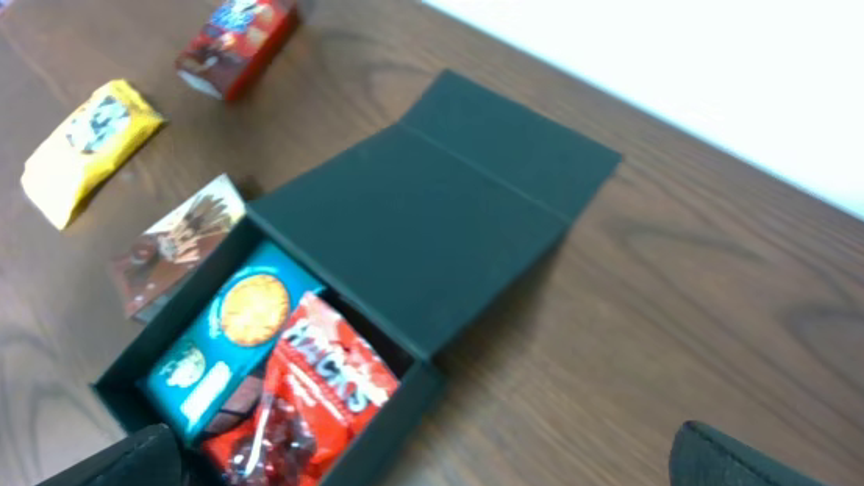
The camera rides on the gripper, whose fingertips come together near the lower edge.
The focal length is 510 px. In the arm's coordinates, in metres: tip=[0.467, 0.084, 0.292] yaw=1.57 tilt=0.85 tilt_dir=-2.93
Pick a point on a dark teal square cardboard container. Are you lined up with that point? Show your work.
Dark teal square cardboard container: pixel (430, 213)
Spot straight below the gripper: (515, 483)
Offset right in the image ~ -0.053 m
Offset up in the image ~ 0.205 m
Image right, in the arm's axes = (cos(yaw), sin(yaw)) = (cos(1.57), sin(1.57)) = (0.001, 1.000)
Image up, in the arm's axes = (-sin(yaw), cos(yaw)) = (-1.000, 0.001)
Move = offset right * image right + offset up * image up = -0.053 * (0.001, 1.000) + 0.205 * (-1.000, 0.001) = (-0.205, -0.053) m
New position = tip + move = (0.467, 0.084) + (-0.205, -0.053) = (0.262, 0.031) m
Length of the move = sqrt((-0.205)**2 + (-0.053)**2) = 0.212 m
Lined up (within 0.02 m)? 0.212 >= 0.02, so no
